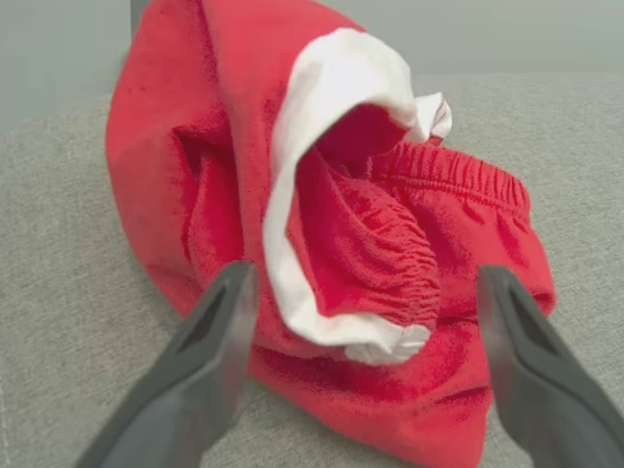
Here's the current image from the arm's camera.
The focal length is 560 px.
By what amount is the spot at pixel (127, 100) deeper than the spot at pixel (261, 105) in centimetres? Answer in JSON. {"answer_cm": 5.9}
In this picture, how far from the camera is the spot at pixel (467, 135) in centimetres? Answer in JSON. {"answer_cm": 30.6}
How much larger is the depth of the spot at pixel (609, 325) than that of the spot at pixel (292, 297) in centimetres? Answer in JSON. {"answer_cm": 8.3}
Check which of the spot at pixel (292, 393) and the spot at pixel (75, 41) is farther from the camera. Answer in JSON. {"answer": "spot at pixel (75, 41)"}
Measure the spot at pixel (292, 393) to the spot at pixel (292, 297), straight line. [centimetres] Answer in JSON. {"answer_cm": 4.3}
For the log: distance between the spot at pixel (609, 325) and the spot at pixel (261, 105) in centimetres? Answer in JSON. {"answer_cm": 17.2}
